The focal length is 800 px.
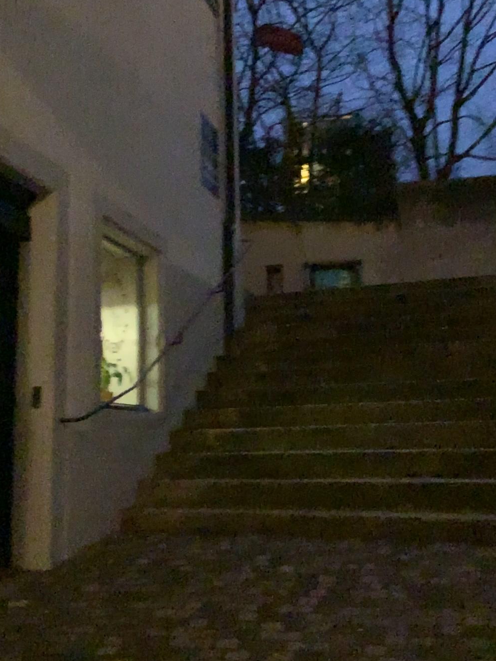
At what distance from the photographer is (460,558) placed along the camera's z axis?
3933 mm

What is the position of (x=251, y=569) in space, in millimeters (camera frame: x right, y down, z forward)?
(16, 1196, 3986)

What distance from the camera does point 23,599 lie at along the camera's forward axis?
376 cm

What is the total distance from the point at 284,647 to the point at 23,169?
2.78m

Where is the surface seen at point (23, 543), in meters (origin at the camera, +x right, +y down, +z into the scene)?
(-1.21, 1.15, 4.29)

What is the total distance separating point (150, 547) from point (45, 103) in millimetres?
2580

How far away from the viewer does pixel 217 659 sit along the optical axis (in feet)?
9.63

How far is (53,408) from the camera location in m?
4.45

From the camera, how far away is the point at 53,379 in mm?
4485

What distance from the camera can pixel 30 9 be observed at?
170 inches

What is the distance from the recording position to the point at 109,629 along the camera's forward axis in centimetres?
332

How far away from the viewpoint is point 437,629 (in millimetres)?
3060

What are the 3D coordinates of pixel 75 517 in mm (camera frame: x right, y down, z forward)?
(-985, 1069, 4552)

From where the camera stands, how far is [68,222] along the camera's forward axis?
4646mm
